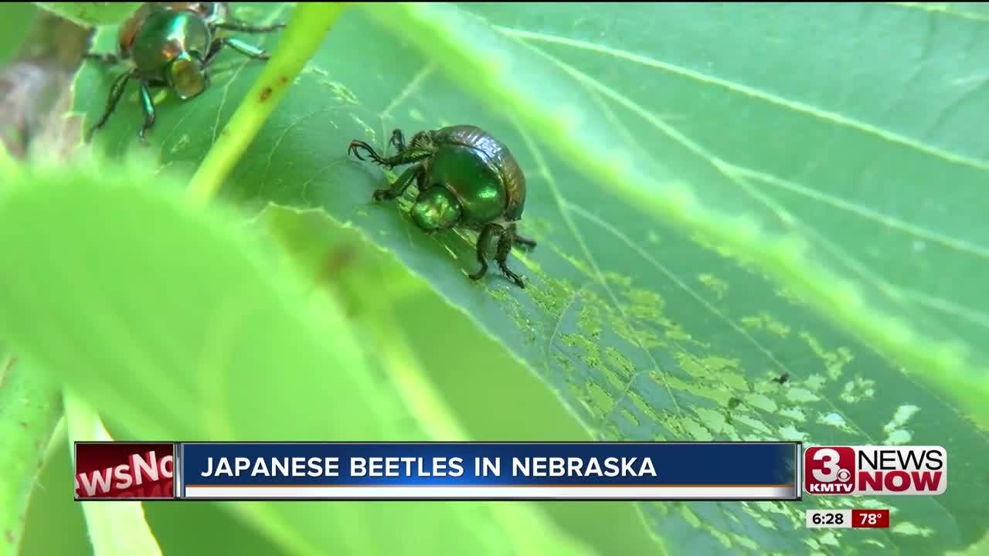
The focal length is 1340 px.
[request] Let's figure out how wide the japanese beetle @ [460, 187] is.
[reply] 7 millimetres
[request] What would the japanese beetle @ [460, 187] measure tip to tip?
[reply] 12 millimetres
